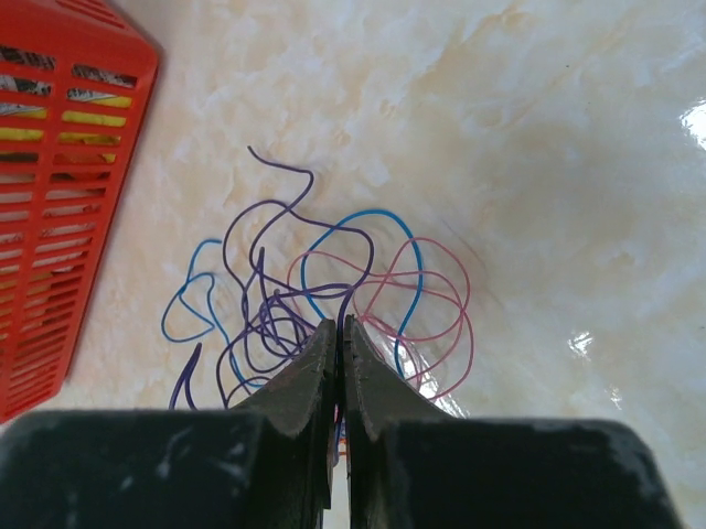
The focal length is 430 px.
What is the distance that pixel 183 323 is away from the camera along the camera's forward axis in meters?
0.325

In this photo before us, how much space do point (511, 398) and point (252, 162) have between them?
0.628 ft

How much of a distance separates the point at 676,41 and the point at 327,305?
19.0 cm

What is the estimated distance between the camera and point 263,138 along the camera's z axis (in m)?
0.250

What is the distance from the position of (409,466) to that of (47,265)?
1.203 feet

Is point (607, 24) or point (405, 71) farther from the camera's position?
point (405, 71)

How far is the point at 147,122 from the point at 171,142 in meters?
0.028

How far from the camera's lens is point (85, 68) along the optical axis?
24.3 cm

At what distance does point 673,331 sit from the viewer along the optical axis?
0.162 meters

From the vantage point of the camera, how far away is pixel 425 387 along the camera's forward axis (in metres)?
0.224

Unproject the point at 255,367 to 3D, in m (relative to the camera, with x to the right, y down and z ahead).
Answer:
(-0.066, 0.067, 0.291)

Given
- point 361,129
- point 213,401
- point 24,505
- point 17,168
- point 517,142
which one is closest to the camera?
point 24,505

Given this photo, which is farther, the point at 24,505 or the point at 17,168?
the point at 17,168

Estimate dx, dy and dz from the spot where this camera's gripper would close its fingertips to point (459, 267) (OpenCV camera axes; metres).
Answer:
(0.053, -0.021, 0.053)

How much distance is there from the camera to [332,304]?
0.246 meters

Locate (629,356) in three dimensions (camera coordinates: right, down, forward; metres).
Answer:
(0.111, 0.035, 0.171)

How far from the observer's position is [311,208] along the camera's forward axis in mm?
241

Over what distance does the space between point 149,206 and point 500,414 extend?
275 mm

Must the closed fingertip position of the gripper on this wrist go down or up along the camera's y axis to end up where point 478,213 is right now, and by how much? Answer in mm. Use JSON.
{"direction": "up", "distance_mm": 45}

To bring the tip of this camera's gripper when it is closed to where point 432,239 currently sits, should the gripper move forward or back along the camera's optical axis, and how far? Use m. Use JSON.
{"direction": "forward", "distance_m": 0.057}

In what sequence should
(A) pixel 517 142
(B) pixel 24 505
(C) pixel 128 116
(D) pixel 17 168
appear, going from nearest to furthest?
(B) pixel 24 505, (A) pixel 517 142, (D) pixel 17 168, (C) pixel 128 116

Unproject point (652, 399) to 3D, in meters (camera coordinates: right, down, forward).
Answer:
(0.119, 0.052, 0.170)

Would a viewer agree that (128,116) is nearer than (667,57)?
No

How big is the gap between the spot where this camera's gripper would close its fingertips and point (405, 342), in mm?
84

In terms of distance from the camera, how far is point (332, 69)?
218 mm

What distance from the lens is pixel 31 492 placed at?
1.18 inches

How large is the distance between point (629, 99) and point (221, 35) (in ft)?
0.710
